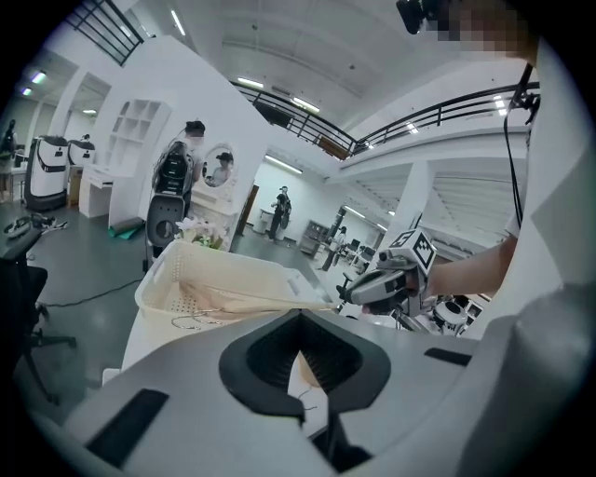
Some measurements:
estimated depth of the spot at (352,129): 436 cm.
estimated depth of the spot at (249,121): 160 cm.
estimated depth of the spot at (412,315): 20 cm.
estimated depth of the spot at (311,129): 330 cm.
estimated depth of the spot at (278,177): 409 cm.
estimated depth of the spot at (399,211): 147 cm.
